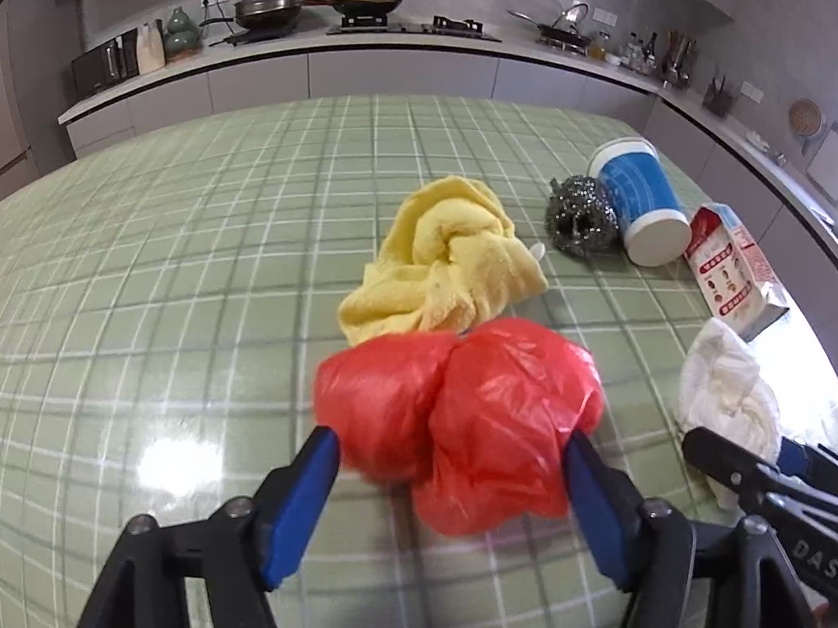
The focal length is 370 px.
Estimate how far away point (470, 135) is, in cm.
32.7
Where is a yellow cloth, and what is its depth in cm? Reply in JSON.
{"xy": [449, 264], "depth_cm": 16.9}
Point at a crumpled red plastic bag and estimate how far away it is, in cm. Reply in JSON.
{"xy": [461, 415], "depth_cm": 10.4}
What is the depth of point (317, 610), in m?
0.10
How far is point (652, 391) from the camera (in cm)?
17.4
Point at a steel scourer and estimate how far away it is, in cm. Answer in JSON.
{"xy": [577, 221], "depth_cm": 20.5}
